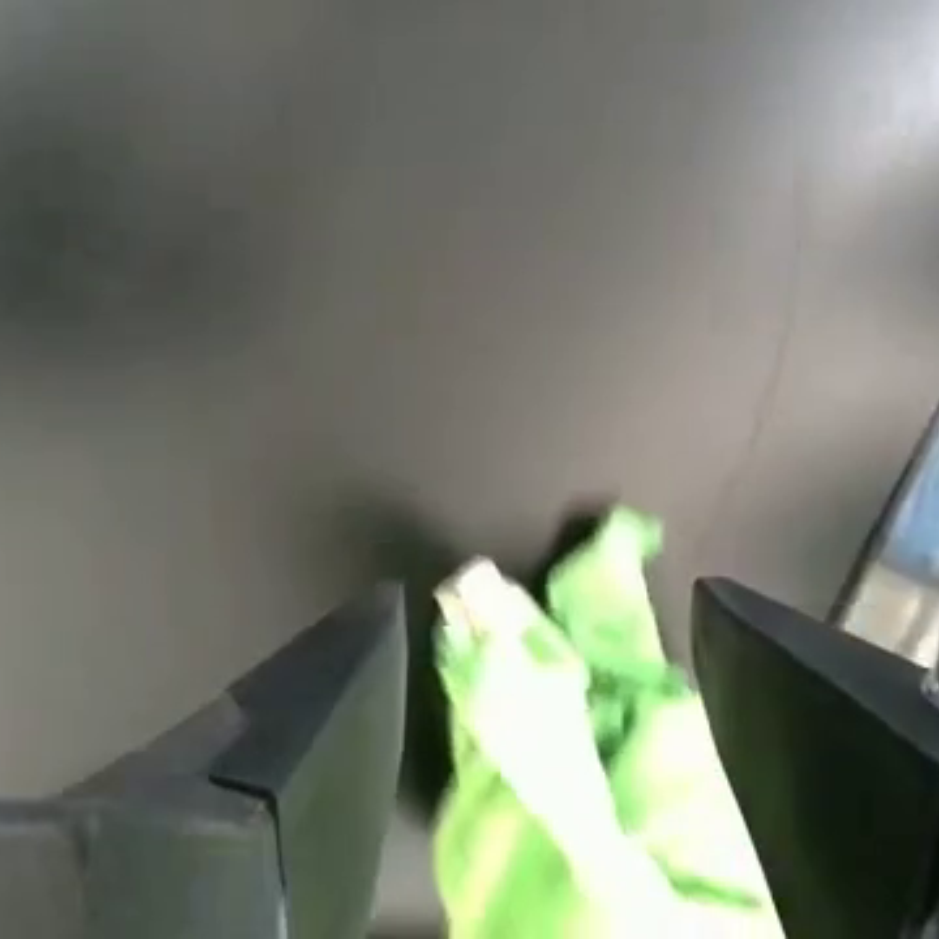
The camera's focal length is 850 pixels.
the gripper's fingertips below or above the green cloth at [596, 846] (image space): above
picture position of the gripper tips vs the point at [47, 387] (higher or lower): lower
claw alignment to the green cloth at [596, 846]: 1.4 cm right, then 6.5 cm down
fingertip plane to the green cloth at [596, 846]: 2.9 cm
